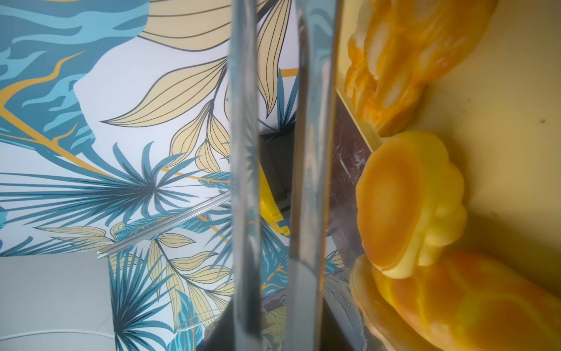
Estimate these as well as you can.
- please estimate depth for point (98,214)
- The camera is 58.9 cm from point (98,214).
- Say the depth of point (399,136).
- Looks like 12.4 cm.
- Compare the depth of point (474,146) and point (261,109). Which is farther?
- That's point (261,109).
- How far from the camera would you say point (398,166) is?
- Roughly 12.1 cm.
- Please report the distance between the lens and point (410,124).
- It's roughly 14.0 cm from the lens.
- What depth does the camera see point (55,128) at?
- Looks like 29.6 cm.
- What is the direct line distance between point (398,166) and point (55,128)?
- The distance is about 44.7 cm.
